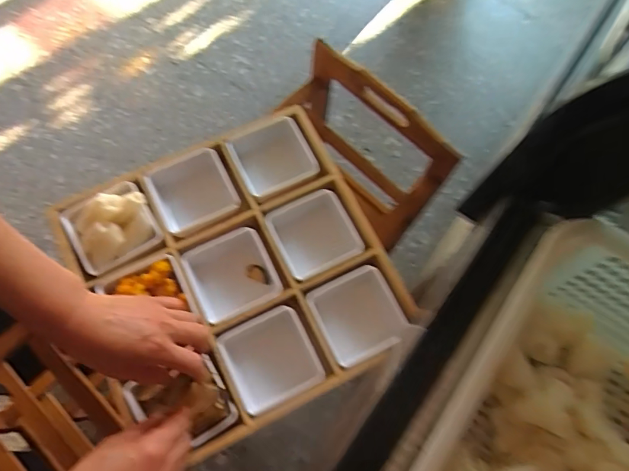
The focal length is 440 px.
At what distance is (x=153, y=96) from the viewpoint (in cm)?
131.3

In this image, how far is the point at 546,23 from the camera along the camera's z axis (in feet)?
4.406

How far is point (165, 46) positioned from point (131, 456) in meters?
1.293

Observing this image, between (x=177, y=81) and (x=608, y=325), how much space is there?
4.110ft

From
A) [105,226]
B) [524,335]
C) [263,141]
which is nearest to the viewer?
[524,335]

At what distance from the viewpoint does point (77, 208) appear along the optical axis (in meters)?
0.513

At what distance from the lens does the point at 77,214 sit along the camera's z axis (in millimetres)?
514

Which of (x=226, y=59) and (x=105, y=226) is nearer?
(x=105, y=226)

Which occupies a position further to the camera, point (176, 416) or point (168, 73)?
point (168, 73)

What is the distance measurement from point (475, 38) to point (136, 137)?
3.481 ft

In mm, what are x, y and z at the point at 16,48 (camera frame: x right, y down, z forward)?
(-882, -554, 1309)

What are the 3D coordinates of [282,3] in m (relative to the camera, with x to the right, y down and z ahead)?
(-0.104, -0.759, 1.444)

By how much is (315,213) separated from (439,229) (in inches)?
28.68

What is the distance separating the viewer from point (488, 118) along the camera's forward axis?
1270mm

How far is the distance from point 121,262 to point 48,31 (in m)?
1.223

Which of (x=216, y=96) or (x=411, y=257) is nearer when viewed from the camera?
(x=411, y=257)

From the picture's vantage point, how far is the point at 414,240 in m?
1.197

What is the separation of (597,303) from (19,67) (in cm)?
154.4

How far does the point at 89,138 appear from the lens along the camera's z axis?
1256mm

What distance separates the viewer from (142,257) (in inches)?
19.87

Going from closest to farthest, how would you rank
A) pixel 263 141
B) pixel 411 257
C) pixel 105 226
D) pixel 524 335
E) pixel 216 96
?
pixel 524 335 → pixel 105 226 → pixel 263 141 → pixel 411 257 → pixel 216 96

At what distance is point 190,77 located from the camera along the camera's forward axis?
51.74 inches

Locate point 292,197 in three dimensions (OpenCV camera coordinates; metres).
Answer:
(-0.027, -0.047, 0.545)
